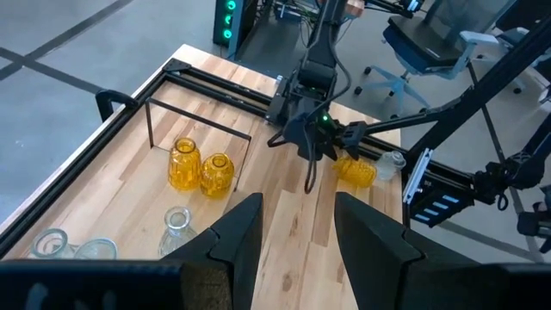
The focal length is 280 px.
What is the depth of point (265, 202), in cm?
63.7
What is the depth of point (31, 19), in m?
2.038
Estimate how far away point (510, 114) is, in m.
3.020
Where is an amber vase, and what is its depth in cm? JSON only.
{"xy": [184, 160], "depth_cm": 49.4}
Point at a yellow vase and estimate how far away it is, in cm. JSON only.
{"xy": [356, 171], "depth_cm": 69.8}
